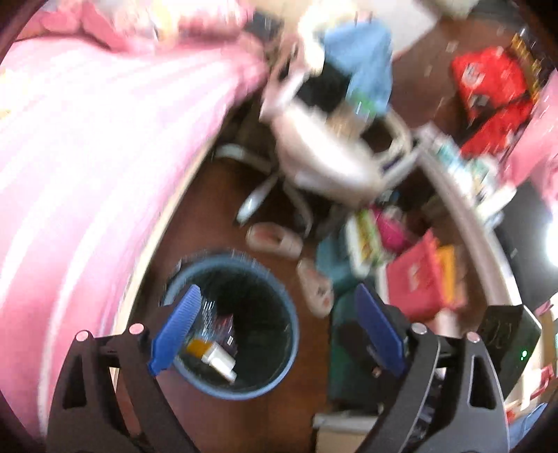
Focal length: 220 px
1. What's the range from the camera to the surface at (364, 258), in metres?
About 0.773 metres.
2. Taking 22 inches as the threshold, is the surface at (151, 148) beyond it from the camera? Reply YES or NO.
NO.
